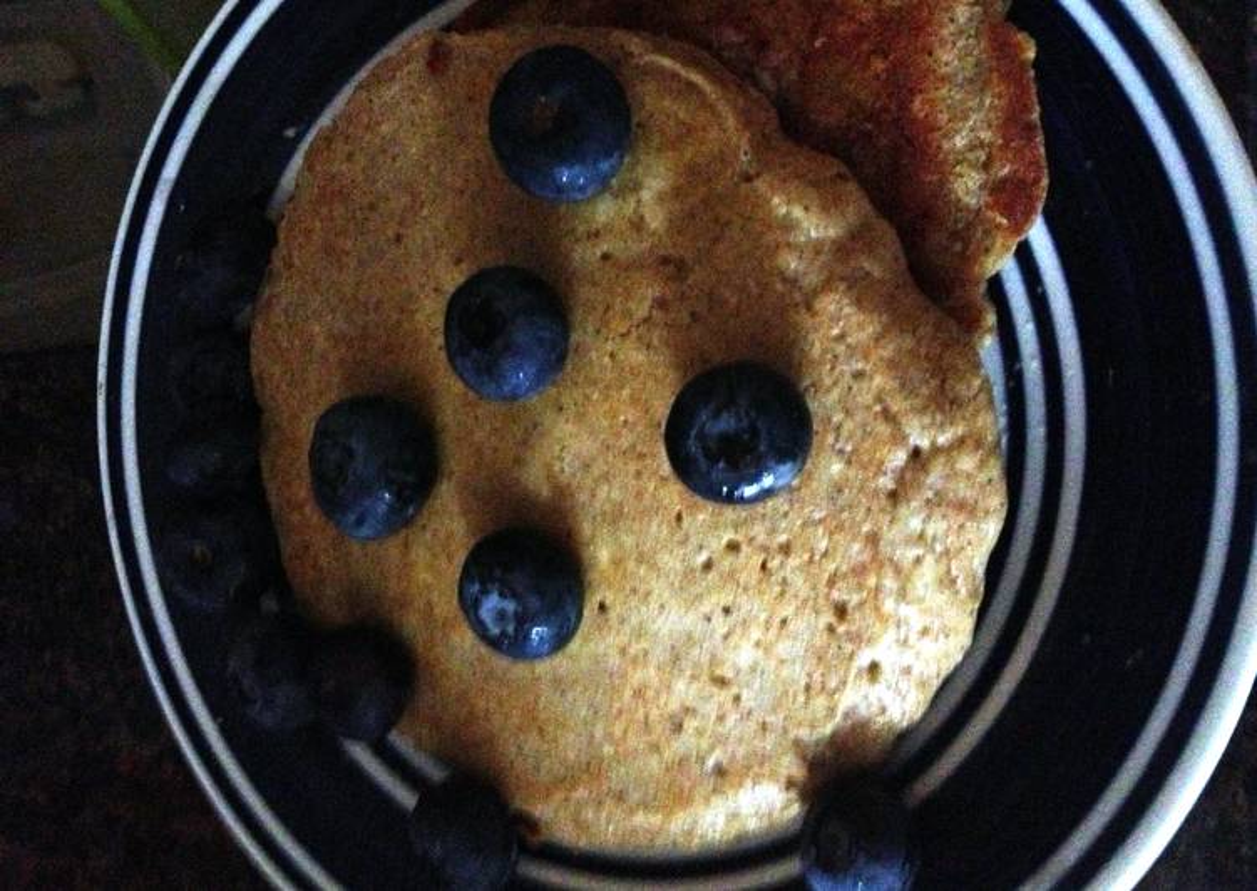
Compute the norm of the vector from the food on plate located at [621, 436] to the blueberry located at [559, 124]. Give it in centimeters. Roughly is fine. 4 centimetres
Quick check: how far is the surface at [891, 580] from the surface at [303, 223]? Give it in centimeters. Roughly is fine. 9 centimetres
Can you tell how far the blueberry located at [559, 124] is from the camera? Give it in centimeters. Roughly is fine. 23 centimetres
Is the food on plate located at [621, 436] more distant from the camera than 54 centimetres? Nope
depth of the surface at [978, 30]
Give it in centimeters. Roughly is fine. 25 centimetres
